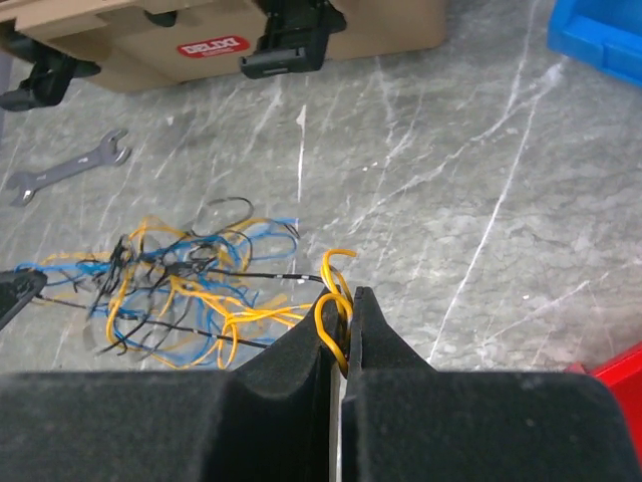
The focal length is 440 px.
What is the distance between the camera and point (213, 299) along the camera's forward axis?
0.466 meters

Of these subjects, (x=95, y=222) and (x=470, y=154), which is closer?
(x=470, y=154)

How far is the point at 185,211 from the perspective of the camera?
19.63 inches

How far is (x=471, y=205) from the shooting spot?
354 mm

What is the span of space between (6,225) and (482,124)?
643 millimetres

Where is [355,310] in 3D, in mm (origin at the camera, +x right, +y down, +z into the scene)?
(9, 18, 115)

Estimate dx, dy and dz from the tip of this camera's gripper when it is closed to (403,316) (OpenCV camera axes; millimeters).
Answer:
(61, 47, 222)

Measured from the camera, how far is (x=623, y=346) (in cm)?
29.2

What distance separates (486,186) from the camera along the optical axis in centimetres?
35.0

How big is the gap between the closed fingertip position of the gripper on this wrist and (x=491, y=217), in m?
0.239

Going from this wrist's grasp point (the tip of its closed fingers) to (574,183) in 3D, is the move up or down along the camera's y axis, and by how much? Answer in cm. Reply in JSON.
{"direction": "up", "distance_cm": 6.3}

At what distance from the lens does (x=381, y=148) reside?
1.306 ft

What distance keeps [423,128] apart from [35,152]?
54.5 centimetres

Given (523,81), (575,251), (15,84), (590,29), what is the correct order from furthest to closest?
(15,84) > (523,81) > (575,251) > (590,29)

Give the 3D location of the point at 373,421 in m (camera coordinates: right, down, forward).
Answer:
(0.004, 0.013, 0.031)

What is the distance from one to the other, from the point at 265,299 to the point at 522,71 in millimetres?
312

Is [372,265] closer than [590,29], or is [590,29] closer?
[590,29]

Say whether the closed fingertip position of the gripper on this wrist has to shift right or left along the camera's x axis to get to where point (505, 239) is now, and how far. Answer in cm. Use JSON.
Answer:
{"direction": "right", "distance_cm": 13.9}

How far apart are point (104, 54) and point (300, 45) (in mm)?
244

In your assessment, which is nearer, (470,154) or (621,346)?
(621,346)

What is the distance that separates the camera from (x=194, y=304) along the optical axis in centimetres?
47.8

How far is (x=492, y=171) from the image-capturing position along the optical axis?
0.349 metres

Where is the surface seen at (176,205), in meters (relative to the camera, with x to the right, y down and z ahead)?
(-0.161, -0.040, 0.506)

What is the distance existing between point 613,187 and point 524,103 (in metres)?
0.097

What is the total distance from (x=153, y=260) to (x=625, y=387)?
468 mm

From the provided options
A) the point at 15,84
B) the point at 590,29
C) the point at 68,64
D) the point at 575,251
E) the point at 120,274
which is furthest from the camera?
the point at 15,84

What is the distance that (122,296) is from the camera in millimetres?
525
